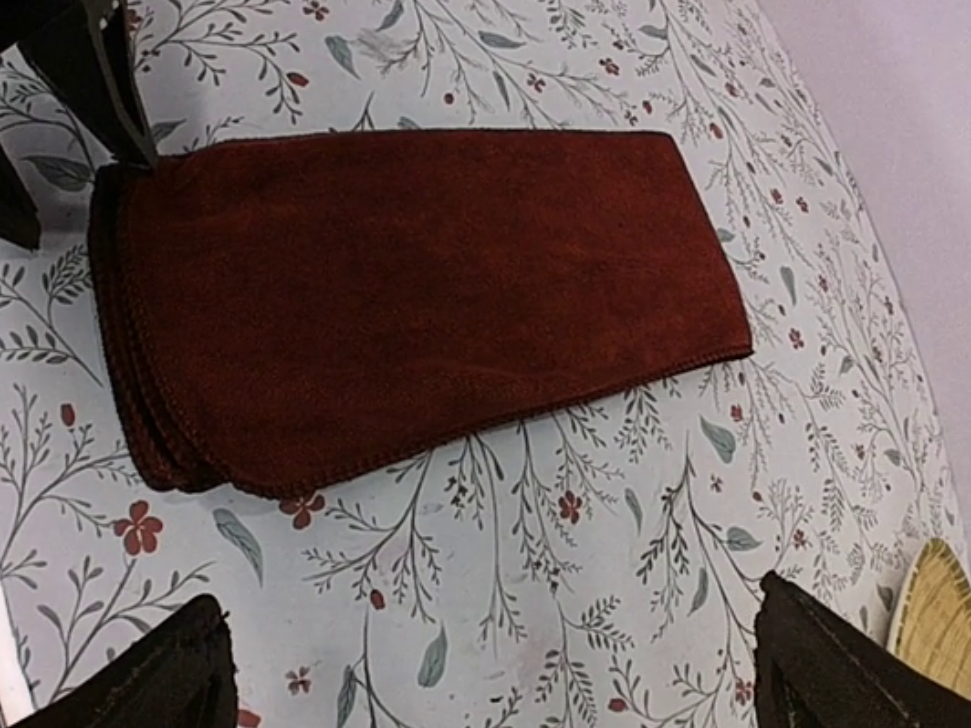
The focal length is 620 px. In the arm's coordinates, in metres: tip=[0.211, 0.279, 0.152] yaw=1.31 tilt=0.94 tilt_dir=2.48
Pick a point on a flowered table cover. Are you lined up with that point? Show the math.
Flowered table cover: at (533, 588)
Spot straight below the gripper: (311, 588)
Offset right in the image ≈ 0.098 m
Offset up in the image ≈ -0.001 m
Image right, in the arm's axes = (cos(yaw), sin(yaw)) = (cos(1.31), sin(1.31)) = (0.258, 0.966)
Image up, in the arm's axes = (-sin(yaw), cos(yaw)) = (-0.966, 0.258)
Move = offset right × image right + offset up × image up = 0.098 × (0.258, 0.966) + (-0.001) × (-0.966, 0.258) = (0.026, 0.094) m
Goal = tip + move = (0.211, 0.279) + (0.026, 0.094) = (0.237, 0.373) m
Distance to move = √(0.026² + 0.094²) = 0.098 m
Lined up (within 0.02 m)? 0.098 ≥ 0.02, so no
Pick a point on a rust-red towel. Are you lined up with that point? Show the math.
Rust-red towel: at (327, 305)
Spot straight below the gripper: (311, 588)
Offset right in the image ≈ -0.002 m
Offset up in the image ≈ 0.108 m
Image right, in the arm's axes = (cos(yaw), sin(yaw)) = (cos(1.31), sin(1.31)) = (0.258, 0.966)
Image up, in the arm's axes = (-sin(yaw), cos(yaw)) = (-0.966, 0.258)
Move = offset right × image right + offset up × image up = -0.002 × (0.258, 0.966) + 0.108 × (-0.966, 0.258) = (-0.105, 0.026) m
Goal = tip + move = (0.211, 0.279) + (-0.105, 0.026) = (0.106, 0.305) m
Distance to move = √((-0.105)² + 0.026²) = 0.108 m
Lined up (within 0.02 m)? 0.108 ≥ 0.02, so no
